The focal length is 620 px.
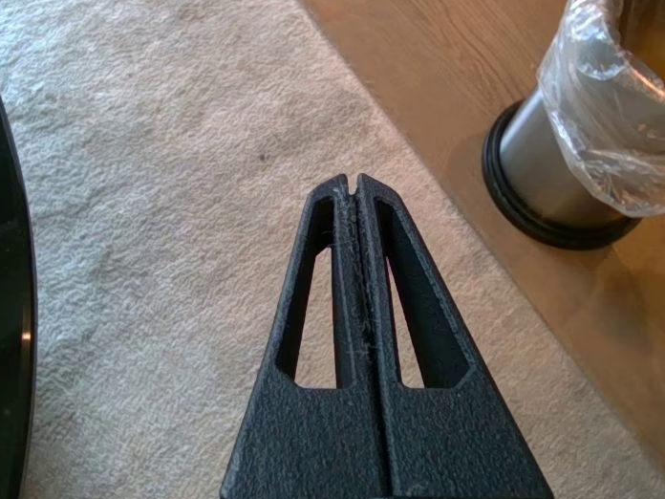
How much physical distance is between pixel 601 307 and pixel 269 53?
0.56m

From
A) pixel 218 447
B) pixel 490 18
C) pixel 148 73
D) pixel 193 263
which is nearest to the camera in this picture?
pixel 218 447

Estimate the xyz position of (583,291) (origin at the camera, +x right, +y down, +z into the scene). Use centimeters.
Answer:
(31.3, 5.3, 80.7)

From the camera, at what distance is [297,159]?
831 mm

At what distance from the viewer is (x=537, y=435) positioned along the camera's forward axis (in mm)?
735

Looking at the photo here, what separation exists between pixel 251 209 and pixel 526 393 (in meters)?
0.40

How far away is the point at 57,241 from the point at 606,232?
27.16 inches

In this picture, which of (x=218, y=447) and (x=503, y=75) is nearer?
(x=218, y=447)

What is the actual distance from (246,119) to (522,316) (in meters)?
0.44

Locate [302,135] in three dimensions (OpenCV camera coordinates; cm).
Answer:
(-4.3, -15.4, 84.5)

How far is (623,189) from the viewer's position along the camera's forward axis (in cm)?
59.0

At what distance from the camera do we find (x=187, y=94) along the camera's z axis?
33.47 inches

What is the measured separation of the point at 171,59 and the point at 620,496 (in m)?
0.79

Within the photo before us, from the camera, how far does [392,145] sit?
851 mm

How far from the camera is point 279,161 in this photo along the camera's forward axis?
0.83 metres

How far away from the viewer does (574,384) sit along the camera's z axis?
2.492 ft

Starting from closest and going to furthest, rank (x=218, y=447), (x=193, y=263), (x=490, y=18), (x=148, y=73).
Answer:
1. (x=218, y=447)
2. (x=193, y=263)
3. (x=148, y=73)
4. (x=490, y=18)

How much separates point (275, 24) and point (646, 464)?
29.20 inches

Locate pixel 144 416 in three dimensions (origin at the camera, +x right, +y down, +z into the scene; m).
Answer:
(-0.213, 0.189, 0.699)

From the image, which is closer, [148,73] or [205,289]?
[205,289]

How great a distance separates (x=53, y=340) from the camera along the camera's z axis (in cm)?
71.4

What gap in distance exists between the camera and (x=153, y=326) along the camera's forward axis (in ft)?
2.41

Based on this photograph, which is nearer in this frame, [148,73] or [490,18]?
[148,73]
